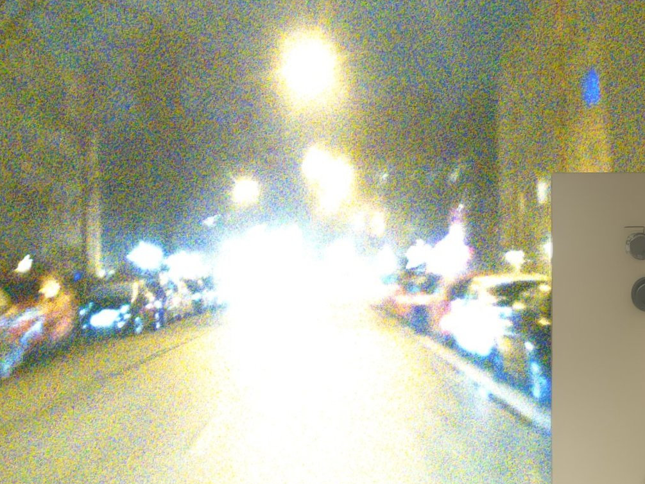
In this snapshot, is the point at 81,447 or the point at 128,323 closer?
the point at 81,447

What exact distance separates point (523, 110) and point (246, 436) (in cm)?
5659

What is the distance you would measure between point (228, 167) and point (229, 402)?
52.9 m

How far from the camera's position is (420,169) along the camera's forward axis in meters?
39.0

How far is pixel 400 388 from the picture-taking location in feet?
45.1

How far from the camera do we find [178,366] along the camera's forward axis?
53.6ft

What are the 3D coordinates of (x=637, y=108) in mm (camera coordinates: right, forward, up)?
(11658, 38154, 4698)

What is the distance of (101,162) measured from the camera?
42.1 metres

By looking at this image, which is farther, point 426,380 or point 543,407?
point 426,380

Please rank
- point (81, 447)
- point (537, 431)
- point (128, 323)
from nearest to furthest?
point (81, 447), point (537, 431), point (128, 323)

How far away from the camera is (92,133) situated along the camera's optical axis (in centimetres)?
4144

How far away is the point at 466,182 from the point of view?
1528 inches

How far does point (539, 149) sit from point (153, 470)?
166ft

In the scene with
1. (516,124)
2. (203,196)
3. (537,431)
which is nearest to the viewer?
(537,431)

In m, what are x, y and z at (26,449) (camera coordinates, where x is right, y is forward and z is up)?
(-2.64, 9.28, -1.77)

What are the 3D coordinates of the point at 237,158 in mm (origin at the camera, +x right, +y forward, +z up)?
(-5274, 64336, 4918)

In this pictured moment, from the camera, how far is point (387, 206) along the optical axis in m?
59.6

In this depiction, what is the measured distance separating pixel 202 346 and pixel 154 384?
6730 mm

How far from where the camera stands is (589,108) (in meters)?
41.8

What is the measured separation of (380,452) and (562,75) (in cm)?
4260

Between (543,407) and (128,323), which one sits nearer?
(543,407)

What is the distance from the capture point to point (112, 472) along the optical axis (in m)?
7.97

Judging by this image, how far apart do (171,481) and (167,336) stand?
2014 cm
